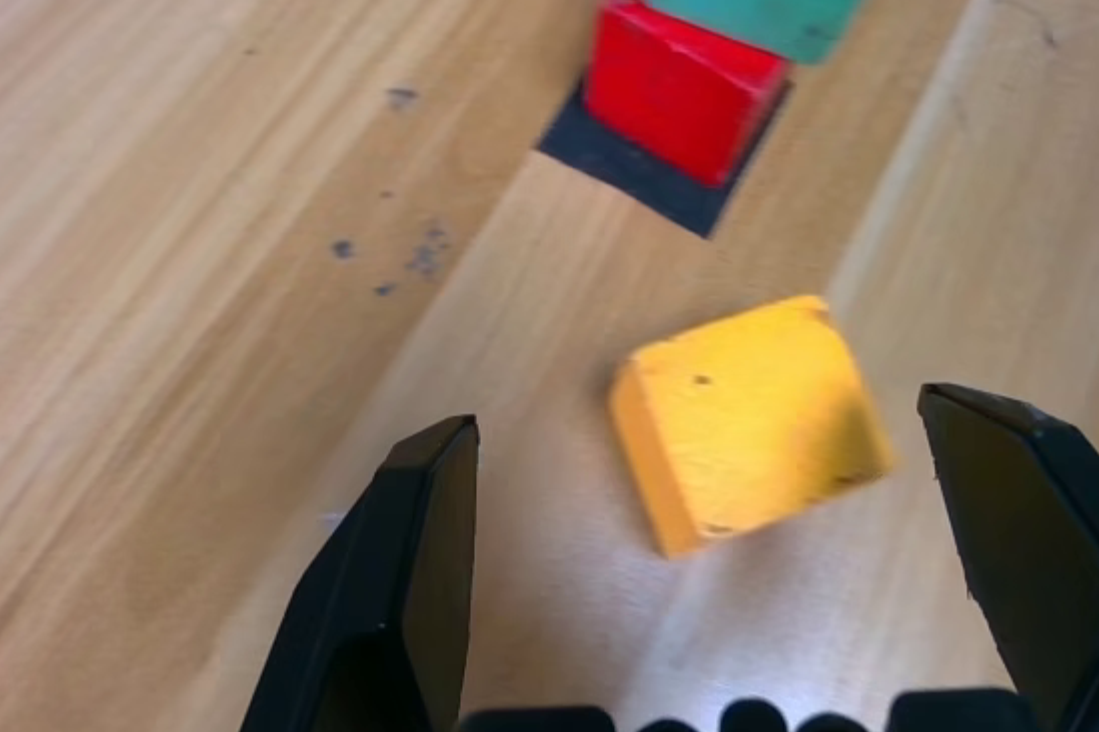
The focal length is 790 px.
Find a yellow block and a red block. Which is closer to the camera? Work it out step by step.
Yellow block: at (745, 417), depth ~ 14.3 cm
Red block: at (677, 87), depth ~ 17.1 cm
Compare the depths: 14.3 < 17.1
Answer: yellow block
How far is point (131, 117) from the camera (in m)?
0.186
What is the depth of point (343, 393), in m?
0.176
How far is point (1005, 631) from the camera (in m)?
0.094
